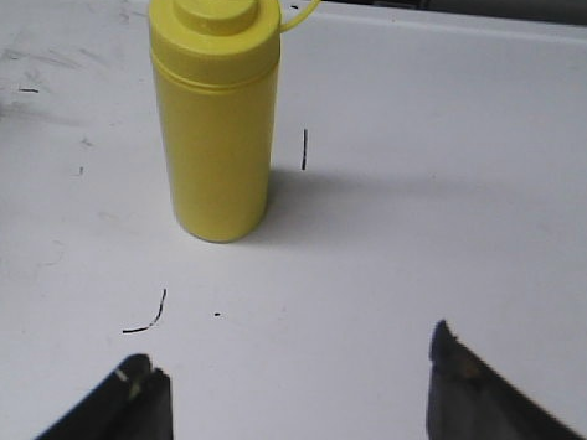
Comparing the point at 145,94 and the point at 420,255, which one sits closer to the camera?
the point at 420,255

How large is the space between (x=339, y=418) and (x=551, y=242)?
0.20m

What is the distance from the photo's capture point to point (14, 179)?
1.354 ft

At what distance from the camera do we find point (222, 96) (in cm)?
28.5

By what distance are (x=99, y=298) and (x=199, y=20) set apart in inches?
7.45

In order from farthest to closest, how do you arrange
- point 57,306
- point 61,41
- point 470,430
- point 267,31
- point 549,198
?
point 61,41 → point 549,198 → point 57,306 → point 267,31 → point 470,430

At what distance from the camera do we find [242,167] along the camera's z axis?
0.34m

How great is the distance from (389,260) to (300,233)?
0.06m

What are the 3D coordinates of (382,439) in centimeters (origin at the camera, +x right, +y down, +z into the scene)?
(5.0, 12.3, 34.3)

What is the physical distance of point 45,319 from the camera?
14.27 inches

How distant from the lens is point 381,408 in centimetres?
35.2

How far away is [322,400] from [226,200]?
129 millimetres

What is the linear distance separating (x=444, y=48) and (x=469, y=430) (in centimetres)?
47.5

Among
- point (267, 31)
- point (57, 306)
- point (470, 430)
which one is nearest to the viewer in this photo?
point (470, 430)

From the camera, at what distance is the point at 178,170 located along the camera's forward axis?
34.4 cm

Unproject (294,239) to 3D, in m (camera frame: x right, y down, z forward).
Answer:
(0.001, 0.013, 0.409)

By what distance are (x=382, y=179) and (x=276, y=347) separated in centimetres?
15.1

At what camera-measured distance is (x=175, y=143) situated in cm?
32.3

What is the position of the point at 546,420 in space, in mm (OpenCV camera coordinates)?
(35, 27, 84)

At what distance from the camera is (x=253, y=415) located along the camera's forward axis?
34.4 centimetres

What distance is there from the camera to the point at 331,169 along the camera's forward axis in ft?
1.46

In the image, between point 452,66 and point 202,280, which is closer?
point 202,280
